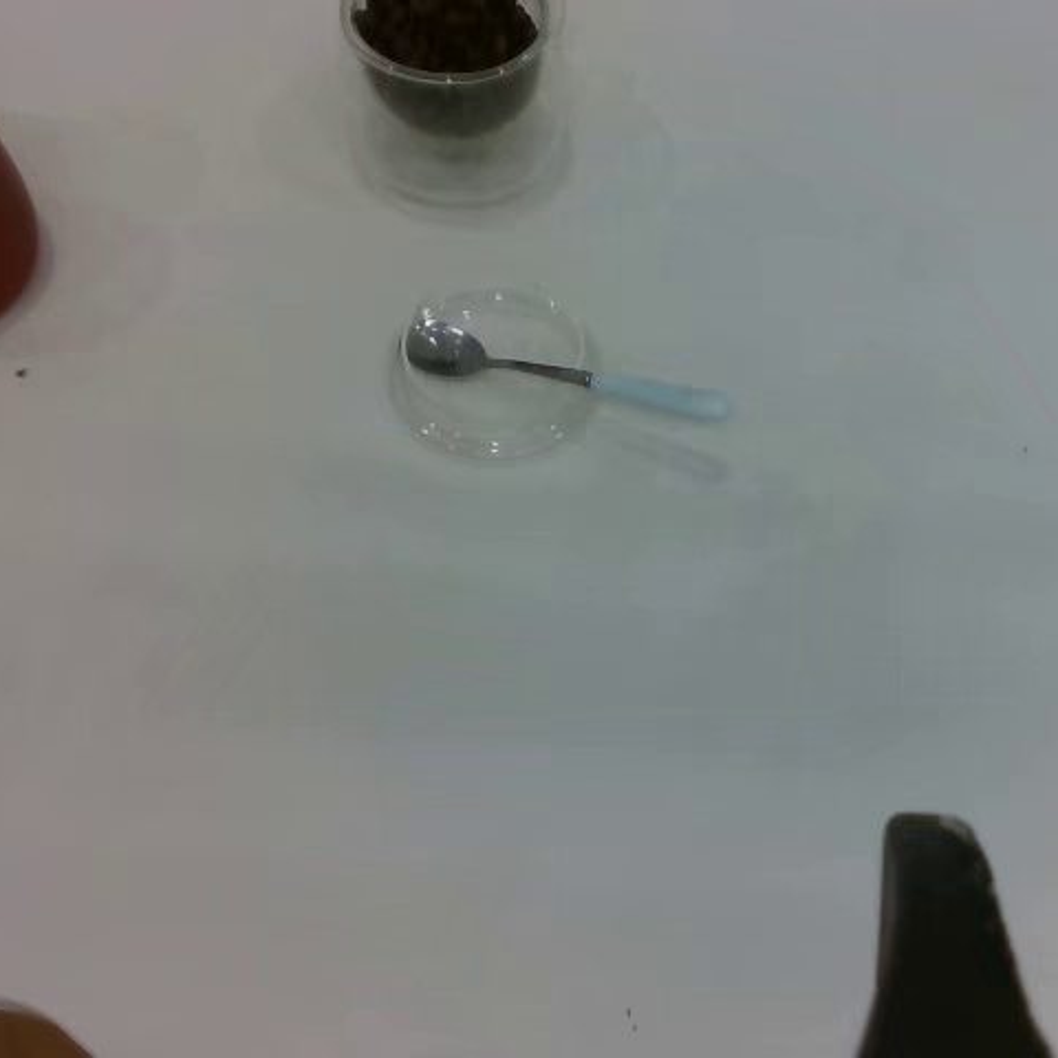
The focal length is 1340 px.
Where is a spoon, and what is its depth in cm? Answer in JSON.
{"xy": [444, 351], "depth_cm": 55.9}
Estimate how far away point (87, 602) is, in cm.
49.5
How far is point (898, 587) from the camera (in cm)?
52.8
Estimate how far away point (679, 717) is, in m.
0.493
